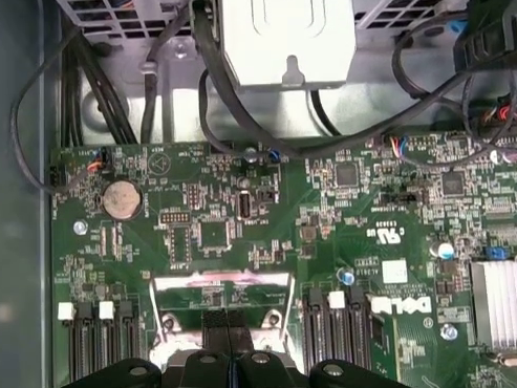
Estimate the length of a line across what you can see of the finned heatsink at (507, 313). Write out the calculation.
Real size ≈ 4.3 cm
Edges: (504, 261), (509, 347)
Size in pixels = √((509 − 504)² + (347 − 261)²) = 86 px
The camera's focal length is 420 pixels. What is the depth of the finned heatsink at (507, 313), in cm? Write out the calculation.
Depth = focal length × real size / size in pixels = 420 × 4.3 / 86 = 21.0 cm
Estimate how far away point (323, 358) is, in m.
0.214
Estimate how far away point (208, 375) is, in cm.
9.5
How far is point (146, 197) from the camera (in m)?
0.228
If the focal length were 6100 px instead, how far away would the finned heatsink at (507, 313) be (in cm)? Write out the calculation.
Depth = focal length × real size / size in pixels = 6100 × 4.3 / 86 = 305.0 cm
